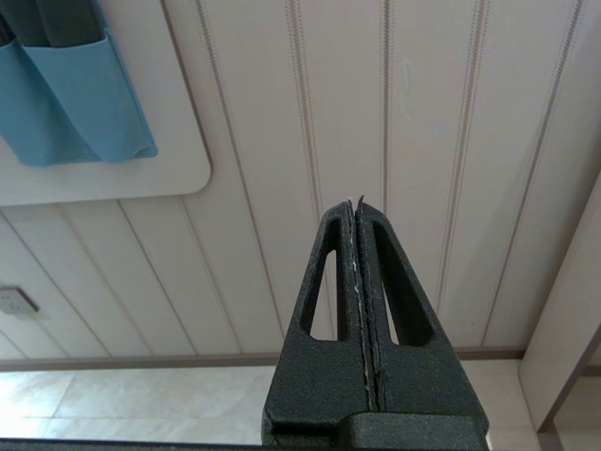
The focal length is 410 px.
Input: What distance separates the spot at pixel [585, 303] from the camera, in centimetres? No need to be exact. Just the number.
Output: 65
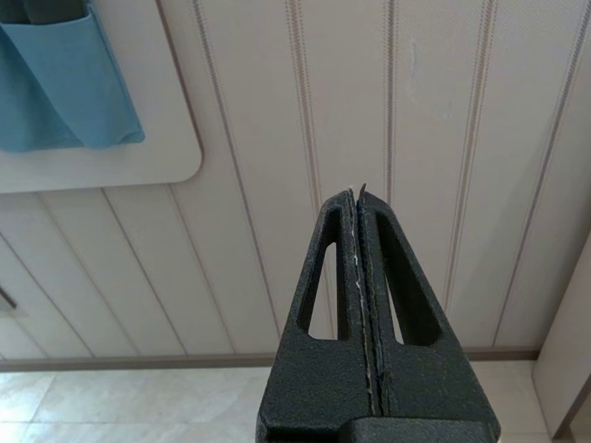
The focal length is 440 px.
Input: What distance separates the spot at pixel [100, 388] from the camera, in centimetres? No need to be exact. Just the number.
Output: 112
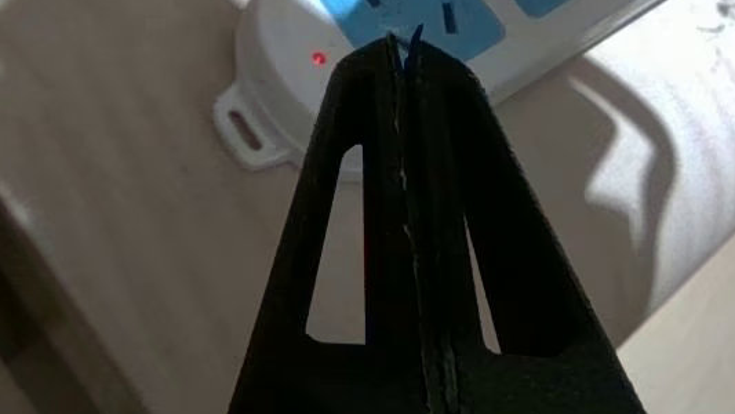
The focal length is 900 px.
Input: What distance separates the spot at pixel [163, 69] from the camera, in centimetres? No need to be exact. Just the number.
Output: 22
